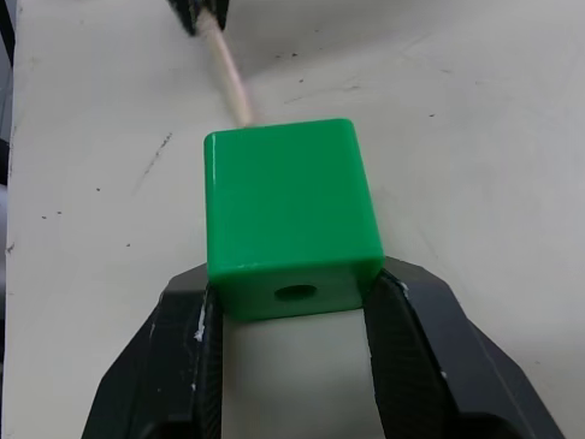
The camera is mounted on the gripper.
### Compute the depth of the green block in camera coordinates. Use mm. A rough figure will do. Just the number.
79

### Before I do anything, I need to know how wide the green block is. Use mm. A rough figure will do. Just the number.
28

